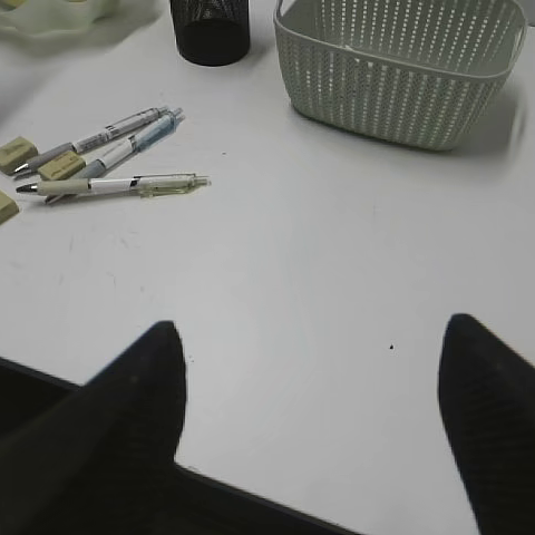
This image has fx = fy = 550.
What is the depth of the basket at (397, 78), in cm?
46.2
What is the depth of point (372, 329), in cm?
37.9
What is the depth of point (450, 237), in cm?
43.4
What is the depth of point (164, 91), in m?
0.527
